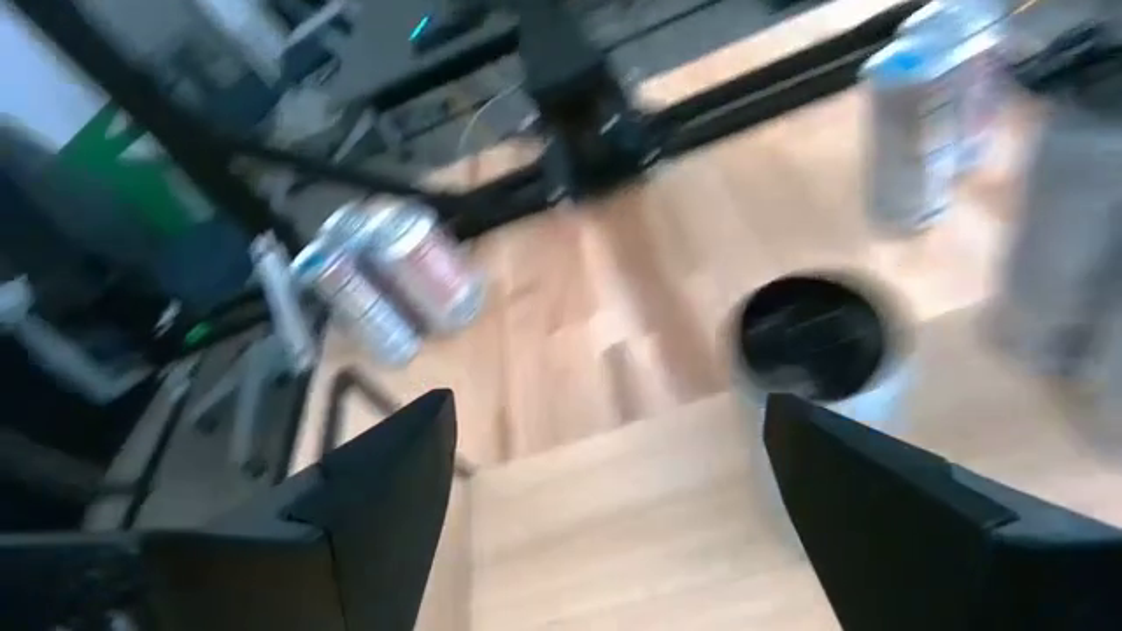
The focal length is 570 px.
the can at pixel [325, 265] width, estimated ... 4.2 cm
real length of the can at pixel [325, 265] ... 14.1 cm
